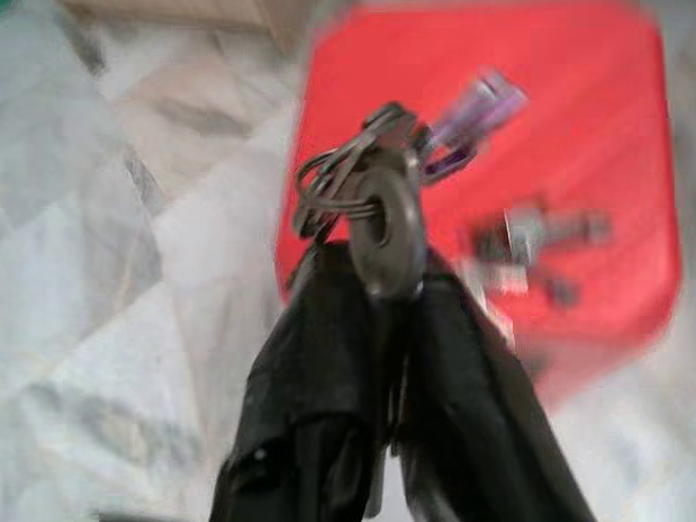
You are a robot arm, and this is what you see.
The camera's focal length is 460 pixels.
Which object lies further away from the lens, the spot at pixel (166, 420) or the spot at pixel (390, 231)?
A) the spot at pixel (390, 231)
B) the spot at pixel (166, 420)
B)
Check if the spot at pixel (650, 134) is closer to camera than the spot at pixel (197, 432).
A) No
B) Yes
B)
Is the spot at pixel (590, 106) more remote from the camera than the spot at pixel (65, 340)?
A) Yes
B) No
B)
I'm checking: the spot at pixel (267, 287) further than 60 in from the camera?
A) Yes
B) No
B)
